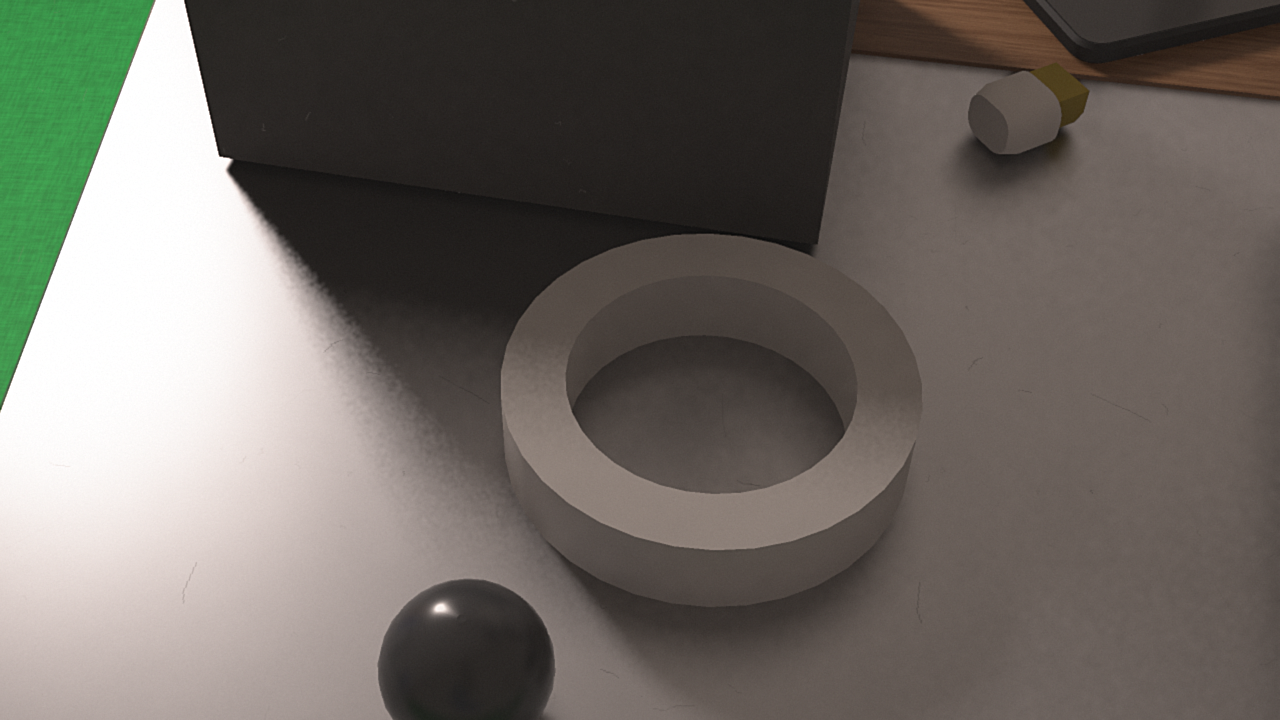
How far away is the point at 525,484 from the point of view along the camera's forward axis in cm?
40.8

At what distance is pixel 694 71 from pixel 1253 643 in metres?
0.208

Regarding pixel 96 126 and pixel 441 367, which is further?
pixel 96 126

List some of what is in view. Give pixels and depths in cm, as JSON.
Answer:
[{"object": "plug", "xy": [1026, 108], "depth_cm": 50.5}]

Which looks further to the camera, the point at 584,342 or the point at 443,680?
the point at 584,342

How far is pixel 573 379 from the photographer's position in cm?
43.5

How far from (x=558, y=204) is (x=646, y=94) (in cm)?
5.4

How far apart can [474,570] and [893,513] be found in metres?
0.109

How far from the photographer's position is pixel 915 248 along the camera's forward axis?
1.602 ft

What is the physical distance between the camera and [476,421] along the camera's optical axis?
0.439 meters

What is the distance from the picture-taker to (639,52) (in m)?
0.446

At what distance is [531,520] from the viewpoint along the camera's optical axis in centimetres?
41.6

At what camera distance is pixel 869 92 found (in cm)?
53.9

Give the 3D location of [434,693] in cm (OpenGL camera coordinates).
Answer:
(-4.4, -7.1, -34.4)

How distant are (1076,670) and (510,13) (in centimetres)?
22.8

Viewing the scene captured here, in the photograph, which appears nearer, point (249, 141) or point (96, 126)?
point (249, 141)

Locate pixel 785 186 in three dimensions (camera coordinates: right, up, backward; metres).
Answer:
(0.043, 0.051, -0.471)

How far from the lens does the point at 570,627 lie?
1.295 ft
